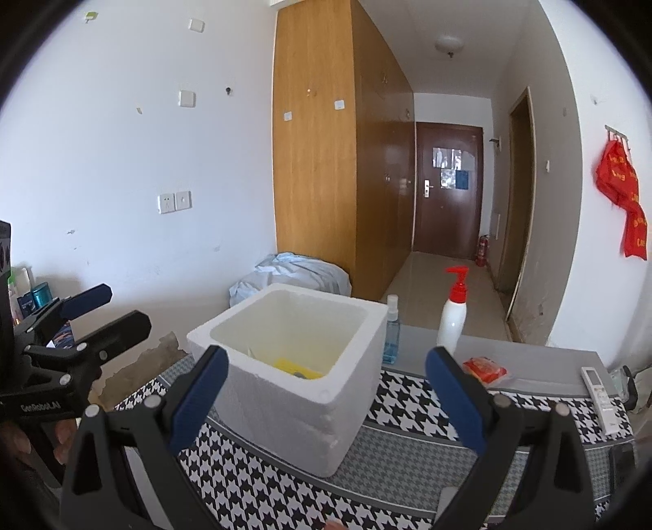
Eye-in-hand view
Prompt: From this vantage point, how far off is the spot at (328, 409)?
Response: 6.7 inches

Prompt: Please tell me the depth of the spot at (526, 250) as seen from the camera.
Response: 59.5 inches

Prompt: In this picture, how far from the camera is the spot at (460, 120)?
Response: 106.5 inches

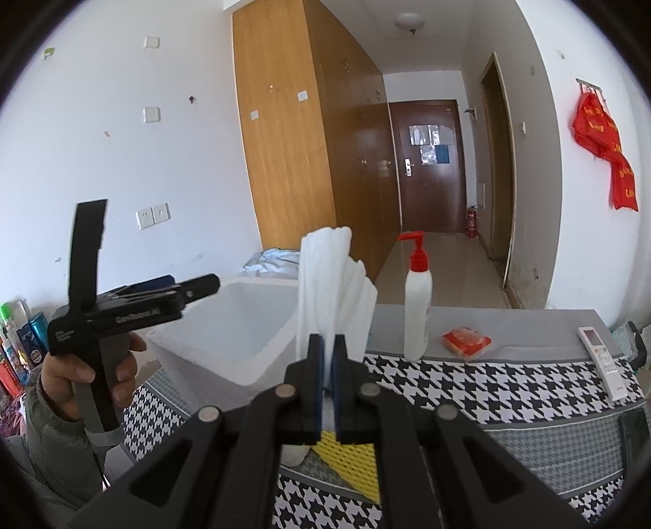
Prompt: From this vantage point, how far off is the spot at (512, 226)?
Response: 61.1 inches

Prompt: Please tell me the depth of the spot at (208, 360) as seen from the camera.
Response: 7.4 inches

Prompt: In this picture, how far from the camera is the spot at (137, 231)?
Response: 34.8 inches

